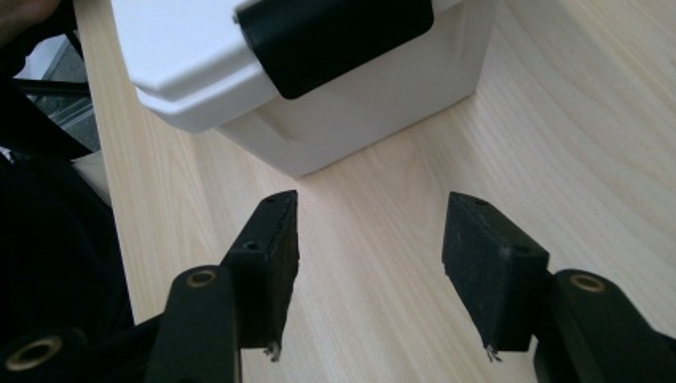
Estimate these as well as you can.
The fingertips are 13 centimeters off the table.
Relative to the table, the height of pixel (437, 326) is 0 centimeters.
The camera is 24 centimeters above the table.
